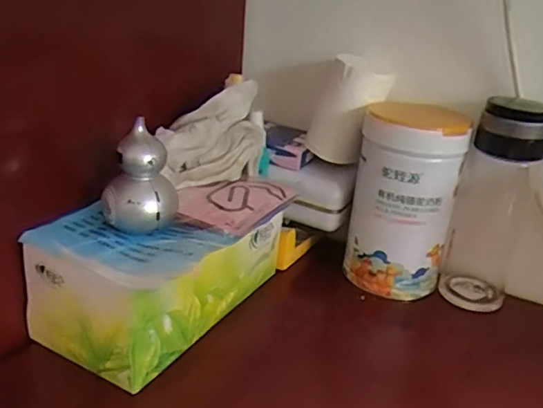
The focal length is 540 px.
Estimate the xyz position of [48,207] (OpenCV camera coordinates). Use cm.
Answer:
(-26.4, 0.4, 64.4)

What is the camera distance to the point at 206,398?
55.6cm

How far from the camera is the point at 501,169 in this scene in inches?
21.91

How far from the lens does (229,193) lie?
54.1 centimetres

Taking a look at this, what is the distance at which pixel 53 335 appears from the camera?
44.2 cm

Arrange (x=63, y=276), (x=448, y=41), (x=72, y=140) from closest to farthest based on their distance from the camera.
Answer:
(x=63, y=276), (x=72, y=140), (x=448, y=41)

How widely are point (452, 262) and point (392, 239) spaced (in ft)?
0.31

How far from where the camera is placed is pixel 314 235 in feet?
2.33

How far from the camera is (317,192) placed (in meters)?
0.62

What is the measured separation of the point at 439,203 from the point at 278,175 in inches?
8.25

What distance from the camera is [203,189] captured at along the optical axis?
55.3 centimetres

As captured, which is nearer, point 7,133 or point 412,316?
point 7,133

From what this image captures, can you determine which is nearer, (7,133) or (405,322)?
(7,133)

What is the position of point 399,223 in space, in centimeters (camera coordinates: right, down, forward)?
(13.4, 2.0, 57.1)

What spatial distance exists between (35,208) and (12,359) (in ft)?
0.75

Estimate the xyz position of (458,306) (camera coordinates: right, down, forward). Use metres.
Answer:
(0.215, 0.117, 0.626)

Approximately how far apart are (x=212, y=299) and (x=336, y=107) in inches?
10.12

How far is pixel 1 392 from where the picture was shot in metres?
0.46

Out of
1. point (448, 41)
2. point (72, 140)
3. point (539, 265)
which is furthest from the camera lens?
point (448, 41)

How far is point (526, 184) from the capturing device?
0.56 m

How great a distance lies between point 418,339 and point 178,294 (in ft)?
1.07

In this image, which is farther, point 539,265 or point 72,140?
point 539,265

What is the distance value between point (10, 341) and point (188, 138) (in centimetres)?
25.1
